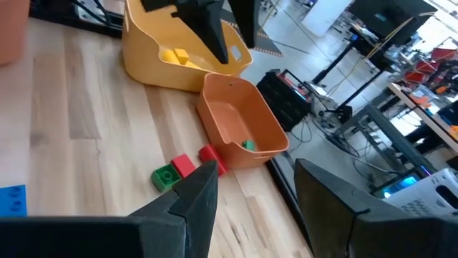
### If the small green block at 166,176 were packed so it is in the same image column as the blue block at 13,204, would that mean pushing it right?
No

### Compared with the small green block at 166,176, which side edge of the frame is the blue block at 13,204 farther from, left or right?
Right

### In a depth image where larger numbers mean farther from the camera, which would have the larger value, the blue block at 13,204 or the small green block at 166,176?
The small green block

